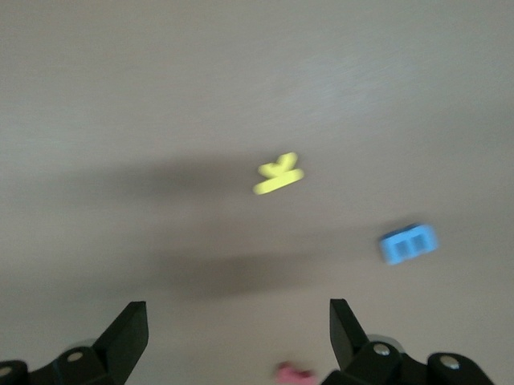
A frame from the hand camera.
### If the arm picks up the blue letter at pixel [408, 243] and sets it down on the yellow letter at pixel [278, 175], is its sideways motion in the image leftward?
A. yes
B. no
A

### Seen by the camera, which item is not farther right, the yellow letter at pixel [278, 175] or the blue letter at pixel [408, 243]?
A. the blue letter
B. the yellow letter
B

